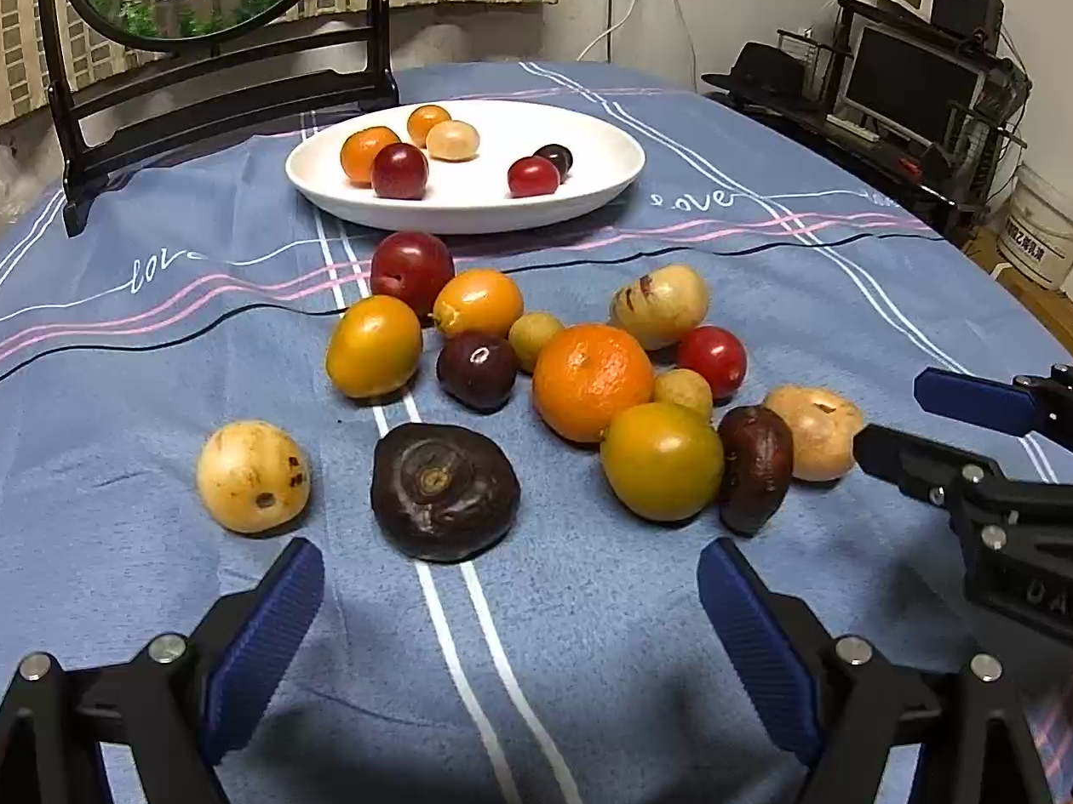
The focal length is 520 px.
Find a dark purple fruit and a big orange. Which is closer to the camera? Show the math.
Dark purple fruit: pixel (444, 491), depth ~ 15.4 cm
Big orange: pixel (591, 383), depth ~ 17.9 cm
Comparison: 15.4 < 17.9
Answer: dark purple fruit
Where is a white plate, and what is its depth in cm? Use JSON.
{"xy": [593, 196], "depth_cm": 27.8}
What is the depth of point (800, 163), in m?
0.440
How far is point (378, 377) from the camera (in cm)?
19.7
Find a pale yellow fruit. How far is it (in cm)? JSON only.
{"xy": [253, 476], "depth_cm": 14.7}
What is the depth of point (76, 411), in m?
0.187
